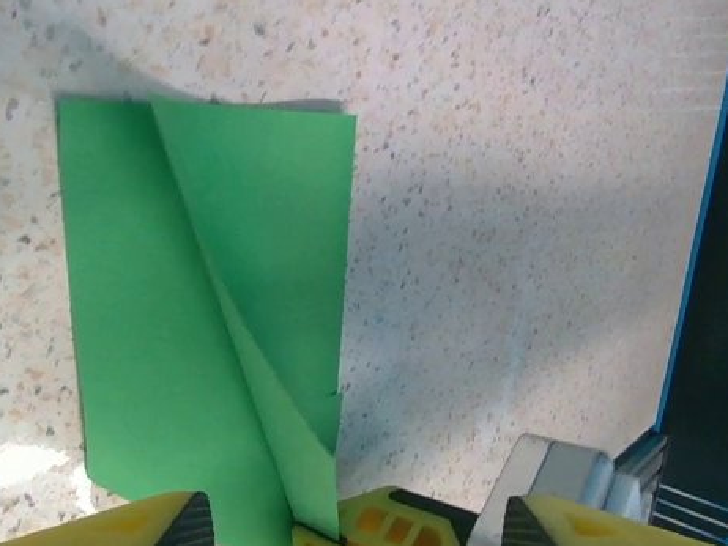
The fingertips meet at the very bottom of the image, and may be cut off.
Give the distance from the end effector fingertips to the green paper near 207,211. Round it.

I'd put it at 0.11m.

